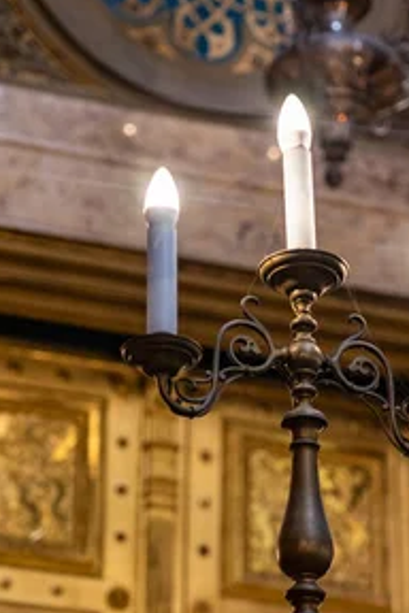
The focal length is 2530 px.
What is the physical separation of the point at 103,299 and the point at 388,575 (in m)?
1.29

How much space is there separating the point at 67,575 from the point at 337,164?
1494mm

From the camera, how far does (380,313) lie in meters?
7.92

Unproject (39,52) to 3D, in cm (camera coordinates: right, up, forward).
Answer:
(-52, 80, 796)

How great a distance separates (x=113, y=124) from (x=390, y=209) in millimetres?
932

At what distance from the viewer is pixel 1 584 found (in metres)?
7.59

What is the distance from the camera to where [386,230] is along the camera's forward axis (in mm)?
7970

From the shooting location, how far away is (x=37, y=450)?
780 cm

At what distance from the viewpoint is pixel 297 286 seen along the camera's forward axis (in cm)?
425

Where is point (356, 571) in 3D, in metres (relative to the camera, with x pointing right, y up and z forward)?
(0.48, -0.84, 8.04)

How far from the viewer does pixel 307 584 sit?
4.07m

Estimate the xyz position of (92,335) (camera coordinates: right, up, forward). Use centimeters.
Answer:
(-35, -9, 796)

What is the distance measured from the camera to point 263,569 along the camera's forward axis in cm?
792

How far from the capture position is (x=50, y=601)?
7639mm

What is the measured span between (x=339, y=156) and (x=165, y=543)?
1349 millimetres

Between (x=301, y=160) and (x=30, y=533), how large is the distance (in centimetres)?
362

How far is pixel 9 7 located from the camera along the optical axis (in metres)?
8.02

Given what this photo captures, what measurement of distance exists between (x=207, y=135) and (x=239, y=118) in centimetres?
22

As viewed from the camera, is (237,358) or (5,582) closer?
(237,358)

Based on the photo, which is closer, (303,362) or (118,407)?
(303,362)

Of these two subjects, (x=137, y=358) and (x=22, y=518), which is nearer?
(x=137, y=358)
